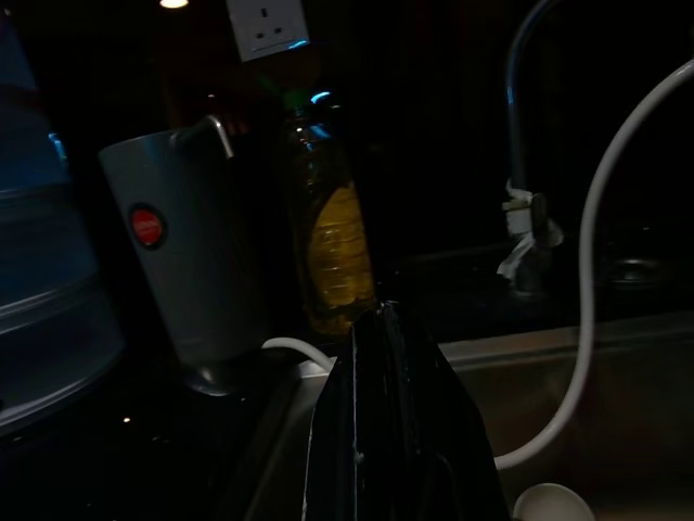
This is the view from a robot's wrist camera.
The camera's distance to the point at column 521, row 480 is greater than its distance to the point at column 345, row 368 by 0.346 m.
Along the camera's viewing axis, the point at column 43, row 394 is 0.430 m out.
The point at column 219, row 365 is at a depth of 0.446 m.
